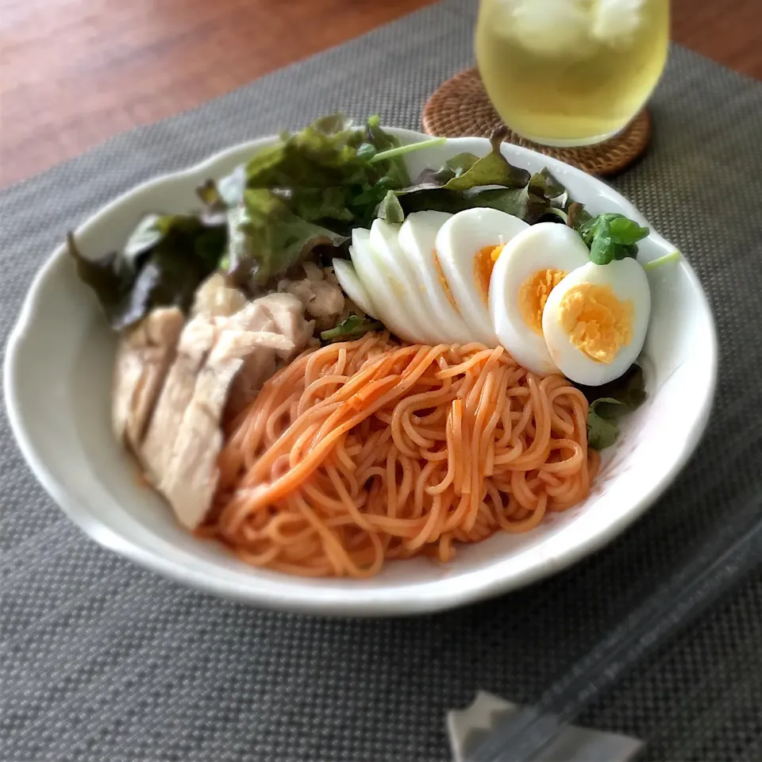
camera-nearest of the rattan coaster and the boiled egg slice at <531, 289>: the boiled egg slice
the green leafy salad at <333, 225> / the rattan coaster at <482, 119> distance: 15 cm
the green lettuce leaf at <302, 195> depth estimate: 39 cm
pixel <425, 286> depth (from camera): 38 cm
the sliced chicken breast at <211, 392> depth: 35 cm
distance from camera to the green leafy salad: 40 cm
